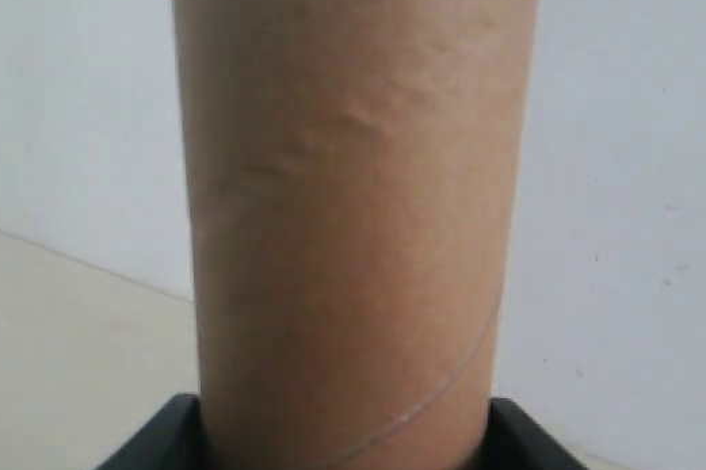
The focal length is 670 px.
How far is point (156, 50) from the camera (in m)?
0.495
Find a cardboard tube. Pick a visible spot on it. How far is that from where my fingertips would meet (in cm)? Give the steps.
Where the fingertips would meet: at (343, 444), depth ≈ 12.0 cm
Cardboard tube: at (353, 98), depth ≈ 7.9 cm
Forward = object depth − fingertip depth = 7.9 − 12.0 = -4.1 cm
Right of the fingertips ≈ 0.1 cm
Down from the fingertips ≈ -5.2 cm
Straight-line distance = √(forward² + right² + down²) = √((-4.1)² + 0.1² + (-5.2)²) = 6.6 cm
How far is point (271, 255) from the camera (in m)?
0.088
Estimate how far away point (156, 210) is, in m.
0.549
